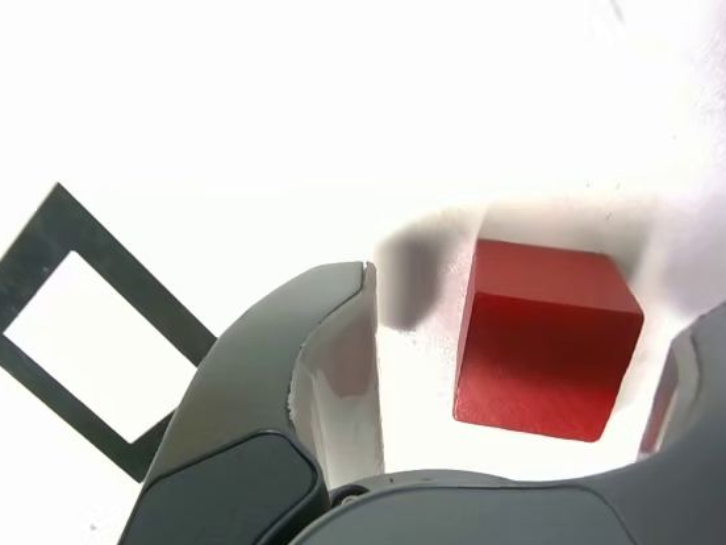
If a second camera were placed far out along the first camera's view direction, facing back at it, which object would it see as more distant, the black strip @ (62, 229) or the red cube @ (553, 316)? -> the red cube
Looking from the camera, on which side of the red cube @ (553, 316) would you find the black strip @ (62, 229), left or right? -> left
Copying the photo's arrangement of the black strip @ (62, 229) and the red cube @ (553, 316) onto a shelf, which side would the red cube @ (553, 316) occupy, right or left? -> right
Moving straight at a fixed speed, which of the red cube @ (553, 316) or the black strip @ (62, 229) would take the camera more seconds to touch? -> the black strip
